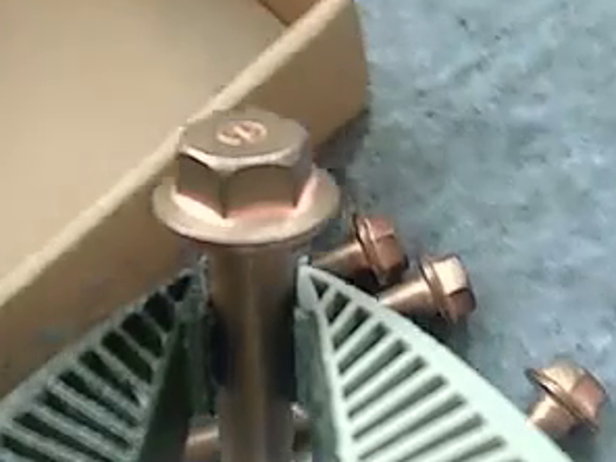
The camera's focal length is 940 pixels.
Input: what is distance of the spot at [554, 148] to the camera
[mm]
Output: Approximately 247 mm
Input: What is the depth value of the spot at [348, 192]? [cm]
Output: Approximately 25.1 cm
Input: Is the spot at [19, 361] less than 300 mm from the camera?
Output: Yes
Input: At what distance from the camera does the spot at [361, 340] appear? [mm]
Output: Approximately 113 mm
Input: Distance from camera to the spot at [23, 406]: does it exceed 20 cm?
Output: No
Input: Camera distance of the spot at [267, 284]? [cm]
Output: Approximately 11.6 cm
